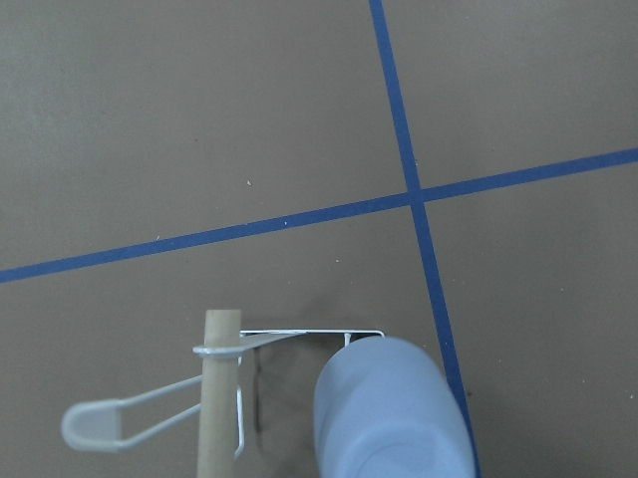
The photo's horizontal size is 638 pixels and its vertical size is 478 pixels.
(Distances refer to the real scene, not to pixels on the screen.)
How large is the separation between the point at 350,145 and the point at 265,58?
4.14 inches

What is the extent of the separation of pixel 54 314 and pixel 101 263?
5.6 cm

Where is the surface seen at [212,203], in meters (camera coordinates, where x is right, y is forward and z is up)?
(-0.085, 0.370, 0.030)

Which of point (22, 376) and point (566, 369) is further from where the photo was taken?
point (22, 376)

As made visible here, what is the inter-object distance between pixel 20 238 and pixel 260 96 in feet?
0.774

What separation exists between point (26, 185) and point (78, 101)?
0.086 meters

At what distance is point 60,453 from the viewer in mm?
357

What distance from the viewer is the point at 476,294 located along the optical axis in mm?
332

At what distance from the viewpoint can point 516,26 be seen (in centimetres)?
35.6

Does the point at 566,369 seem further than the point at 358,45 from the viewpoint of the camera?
No

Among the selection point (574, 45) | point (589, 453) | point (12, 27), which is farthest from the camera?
point (12, 27)

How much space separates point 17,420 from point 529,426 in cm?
38.7

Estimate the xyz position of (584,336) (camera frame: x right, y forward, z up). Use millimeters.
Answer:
(183, 318, -66)

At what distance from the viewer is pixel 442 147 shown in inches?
13.81

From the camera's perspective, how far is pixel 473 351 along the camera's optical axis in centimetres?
32.7

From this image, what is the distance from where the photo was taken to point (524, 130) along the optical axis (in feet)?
1.128

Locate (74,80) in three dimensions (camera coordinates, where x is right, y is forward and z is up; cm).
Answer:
(-21.5, 40.5, 14.1)

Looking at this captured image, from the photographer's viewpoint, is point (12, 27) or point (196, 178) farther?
point (12, 27)

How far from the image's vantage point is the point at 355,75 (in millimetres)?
369

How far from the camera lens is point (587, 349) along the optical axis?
316 millimetres

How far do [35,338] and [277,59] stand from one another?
30.1 centimetres

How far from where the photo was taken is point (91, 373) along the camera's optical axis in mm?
363

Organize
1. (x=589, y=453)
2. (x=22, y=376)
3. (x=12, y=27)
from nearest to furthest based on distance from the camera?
(x=589, y=453), (x=22, y=376), (x=12, y=27)
